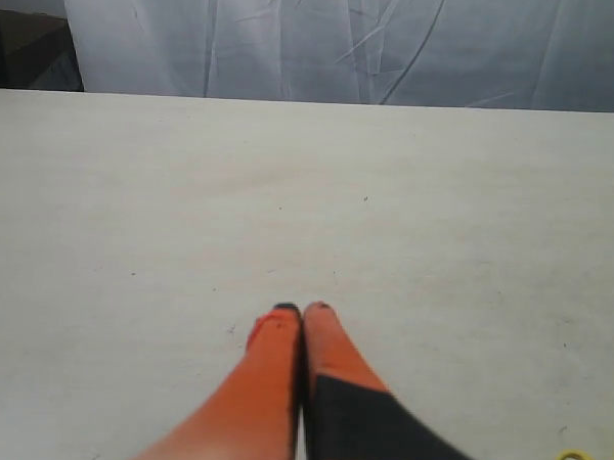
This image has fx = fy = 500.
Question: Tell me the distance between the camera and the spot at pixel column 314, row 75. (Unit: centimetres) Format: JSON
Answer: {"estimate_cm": 78.2}

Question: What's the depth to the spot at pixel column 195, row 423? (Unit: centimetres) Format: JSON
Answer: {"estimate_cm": 7.0}

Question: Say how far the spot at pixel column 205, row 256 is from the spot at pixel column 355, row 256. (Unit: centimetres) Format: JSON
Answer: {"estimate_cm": 12.2}

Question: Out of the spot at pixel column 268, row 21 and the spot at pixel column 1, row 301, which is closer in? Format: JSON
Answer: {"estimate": "spot at pixel column 1, row 301"}

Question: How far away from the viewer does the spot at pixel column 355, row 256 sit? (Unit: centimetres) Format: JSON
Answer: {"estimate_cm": 41.5}

